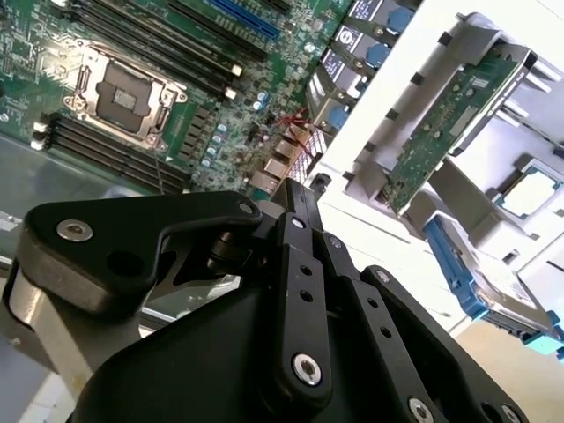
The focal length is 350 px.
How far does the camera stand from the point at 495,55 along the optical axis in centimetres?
28.2

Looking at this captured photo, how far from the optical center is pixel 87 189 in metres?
0.342

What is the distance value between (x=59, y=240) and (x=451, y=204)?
1.055 feet

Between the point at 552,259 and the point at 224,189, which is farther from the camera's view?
the point at 552,259

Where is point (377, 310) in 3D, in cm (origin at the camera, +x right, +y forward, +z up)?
(2.5, 8.9, -2.5)

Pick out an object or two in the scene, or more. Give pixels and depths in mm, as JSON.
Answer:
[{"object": "gpu", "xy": [445, 123], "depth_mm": 301}, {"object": "motherboard", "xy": [133, 88], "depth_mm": 316}]

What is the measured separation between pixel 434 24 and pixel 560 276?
47.1 centimetres

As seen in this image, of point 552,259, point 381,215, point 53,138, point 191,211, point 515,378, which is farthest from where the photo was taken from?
point 515,378

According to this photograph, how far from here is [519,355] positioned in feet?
6.395

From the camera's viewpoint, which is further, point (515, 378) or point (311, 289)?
point (515, 378)

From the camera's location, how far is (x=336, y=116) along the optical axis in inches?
8.41

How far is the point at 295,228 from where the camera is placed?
114mm

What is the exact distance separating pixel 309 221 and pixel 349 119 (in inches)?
3.03

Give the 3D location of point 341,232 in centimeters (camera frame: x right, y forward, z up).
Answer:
(7.4, 43.0, -2.6)

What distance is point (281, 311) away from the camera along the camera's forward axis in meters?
0.072

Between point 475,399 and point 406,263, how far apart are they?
40.1 cm

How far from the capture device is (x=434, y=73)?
0.329 meters

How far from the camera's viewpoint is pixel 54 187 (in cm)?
32.3
